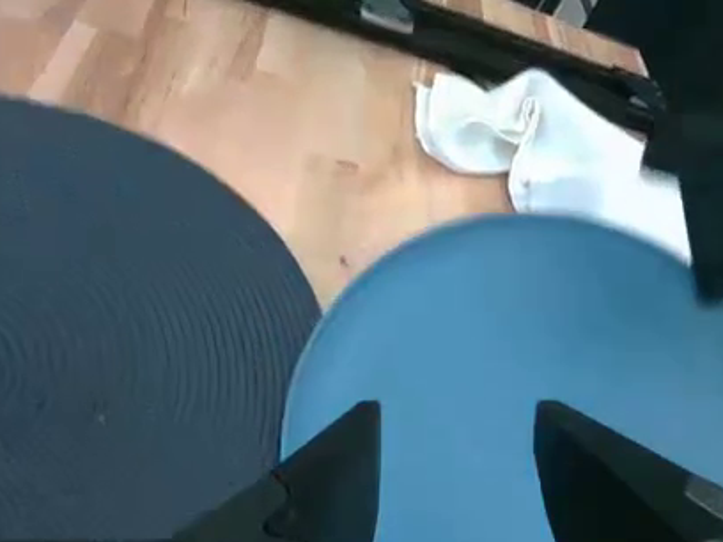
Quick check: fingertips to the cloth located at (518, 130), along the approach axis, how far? 42.5 centimeters
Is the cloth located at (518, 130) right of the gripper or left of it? Right
